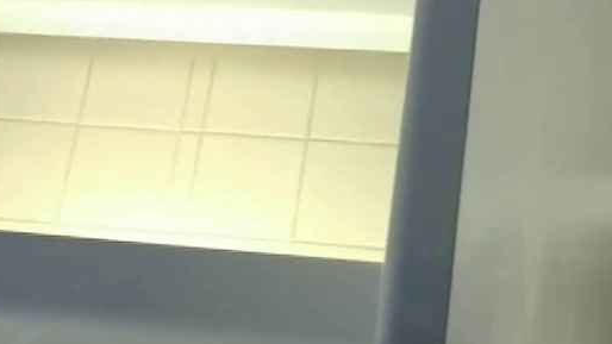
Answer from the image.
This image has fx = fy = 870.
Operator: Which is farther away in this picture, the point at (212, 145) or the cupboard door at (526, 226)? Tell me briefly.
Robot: The point at (212, 145) is further away.
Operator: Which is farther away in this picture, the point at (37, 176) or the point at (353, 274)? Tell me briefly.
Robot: The point at (37, 176) is further away.
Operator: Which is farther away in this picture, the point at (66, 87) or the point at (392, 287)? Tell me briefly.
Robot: The point at (66, 87) is further away.
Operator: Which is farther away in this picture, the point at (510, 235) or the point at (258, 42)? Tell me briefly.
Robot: The point at (258, 42) is further away.
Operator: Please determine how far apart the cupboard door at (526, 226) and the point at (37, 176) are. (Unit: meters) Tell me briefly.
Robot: Around 0.769 metres.
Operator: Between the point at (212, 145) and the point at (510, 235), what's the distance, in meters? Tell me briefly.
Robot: Around 0.714 metres, point to point.
